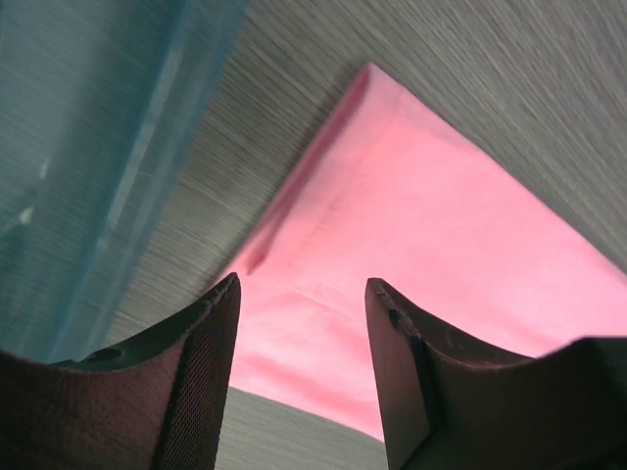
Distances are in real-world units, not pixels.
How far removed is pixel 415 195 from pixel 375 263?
0.044 metres

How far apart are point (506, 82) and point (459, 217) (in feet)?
0.240

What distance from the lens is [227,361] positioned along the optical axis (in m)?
0.122

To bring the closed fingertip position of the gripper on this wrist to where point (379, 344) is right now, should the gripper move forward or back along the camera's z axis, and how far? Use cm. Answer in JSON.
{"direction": "back", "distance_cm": 2.9}

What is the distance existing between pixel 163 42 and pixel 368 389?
23.4cm

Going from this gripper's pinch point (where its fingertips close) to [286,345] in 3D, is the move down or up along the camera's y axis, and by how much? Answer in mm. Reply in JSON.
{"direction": "down", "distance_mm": 47}

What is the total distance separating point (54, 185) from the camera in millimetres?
169

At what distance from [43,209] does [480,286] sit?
24.3 cm

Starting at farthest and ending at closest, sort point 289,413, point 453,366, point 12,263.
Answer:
point 289,413 > point 12,263 > point 453,366

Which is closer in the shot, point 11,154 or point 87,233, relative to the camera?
point 11,154

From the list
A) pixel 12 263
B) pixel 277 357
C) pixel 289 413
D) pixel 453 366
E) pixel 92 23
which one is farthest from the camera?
pixel 289 413

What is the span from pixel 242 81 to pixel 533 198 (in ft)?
0.571

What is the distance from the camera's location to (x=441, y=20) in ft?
0.566

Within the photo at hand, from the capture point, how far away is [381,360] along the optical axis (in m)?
0.117

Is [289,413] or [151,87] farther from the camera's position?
[289,413]

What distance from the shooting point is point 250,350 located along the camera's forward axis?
8.98 inches

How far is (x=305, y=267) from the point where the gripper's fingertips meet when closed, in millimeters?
62

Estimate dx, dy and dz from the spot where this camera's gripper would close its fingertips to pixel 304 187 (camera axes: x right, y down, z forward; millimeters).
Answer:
(-2, -43, 43)

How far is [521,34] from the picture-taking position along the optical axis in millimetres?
182

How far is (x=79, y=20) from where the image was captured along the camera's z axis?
0.480ft

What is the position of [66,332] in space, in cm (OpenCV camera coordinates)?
(-13.1, 5.0, 20.1)

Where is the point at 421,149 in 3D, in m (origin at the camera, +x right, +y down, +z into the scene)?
(0.055, -0.045, 0.196)

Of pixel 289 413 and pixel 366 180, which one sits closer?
pixel 366 180

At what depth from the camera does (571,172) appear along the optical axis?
22.1 cm

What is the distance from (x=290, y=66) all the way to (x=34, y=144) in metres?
0.114

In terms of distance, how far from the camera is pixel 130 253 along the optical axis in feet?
0.623

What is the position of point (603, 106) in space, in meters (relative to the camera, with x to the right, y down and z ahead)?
(0.158, -0.071, 0.208)
